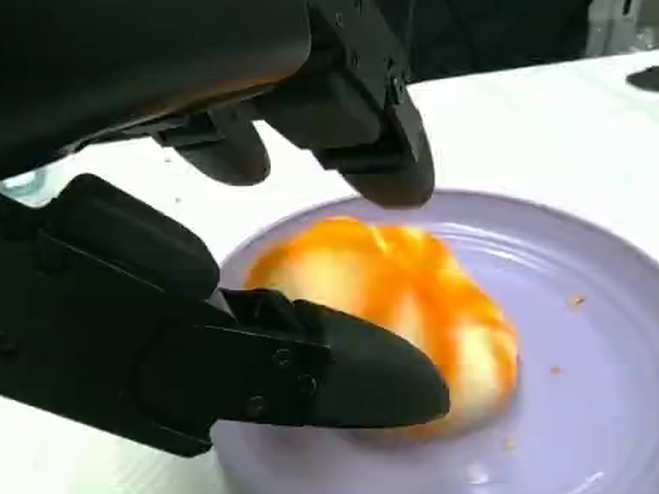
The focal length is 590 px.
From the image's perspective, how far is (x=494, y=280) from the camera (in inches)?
10.96

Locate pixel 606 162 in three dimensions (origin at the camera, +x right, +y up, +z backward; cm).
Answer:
(18.4, 5.6, -38.9)

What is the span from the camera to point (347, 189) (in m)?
0.373

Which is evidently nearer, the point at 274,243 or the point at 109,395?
the point at 109,395

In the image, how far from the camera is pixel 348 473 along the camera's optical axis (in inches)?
7.79

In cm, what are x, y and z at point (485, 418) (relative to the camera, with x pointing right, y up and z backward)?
(5.5, -6.0, -20.9)

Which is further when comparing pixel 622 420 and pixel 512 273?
pixel 512 273

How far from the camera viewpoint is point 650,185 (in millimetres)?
361

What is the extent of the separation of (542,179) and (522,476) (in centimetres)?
22.5

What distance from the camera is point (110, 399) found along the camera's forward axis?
9.2 centimetres

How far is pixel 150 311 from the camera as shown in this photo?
91 millimetres

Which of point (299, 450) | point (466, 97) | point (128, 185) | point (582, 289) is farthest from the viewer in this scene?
point (466, 97)

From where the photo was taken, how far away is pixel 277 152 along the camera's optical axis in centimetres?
42.3

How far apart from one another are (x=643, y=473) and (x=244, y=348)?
155 millimetres

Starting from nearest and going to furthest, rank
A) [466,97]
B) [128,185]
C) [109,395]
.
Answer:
[109,395] < [128,185] < [466,97]

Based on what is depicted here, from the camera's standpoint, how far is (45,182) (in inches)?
15.62

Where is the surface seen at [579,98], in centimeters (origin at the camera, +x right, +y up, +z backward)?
(21.0, 12.5, -48.9)

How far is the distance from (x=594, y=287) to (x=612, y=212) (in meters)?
0.094

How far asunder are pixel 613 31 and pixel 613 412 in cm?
82.8

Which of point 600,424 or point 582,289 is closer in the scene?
point 600,424

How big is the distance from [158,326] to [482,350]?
0.452 feet

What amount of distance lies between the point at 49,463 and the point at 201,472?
0.184ft

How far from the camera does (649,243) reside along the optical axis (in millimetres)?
309
